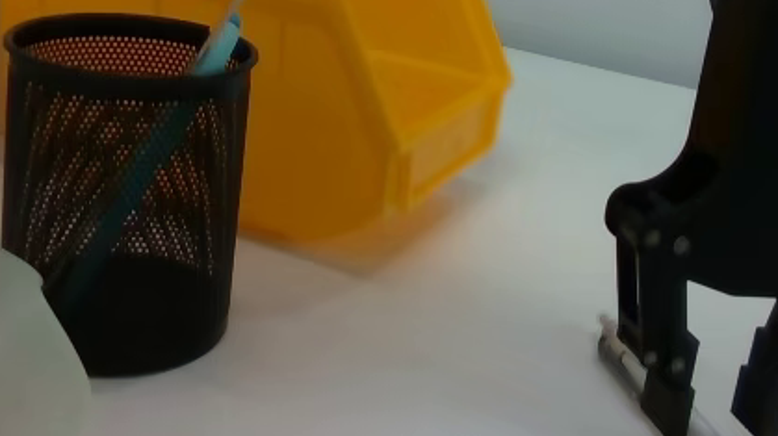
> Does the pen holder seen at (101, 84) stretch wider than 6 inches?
No.
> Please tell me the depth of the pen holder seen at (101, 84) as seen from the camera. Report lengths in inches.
Looks like 13.6 inches.
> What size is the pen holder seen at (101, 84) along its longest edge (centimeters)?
Roughly 13.0 centimeters.
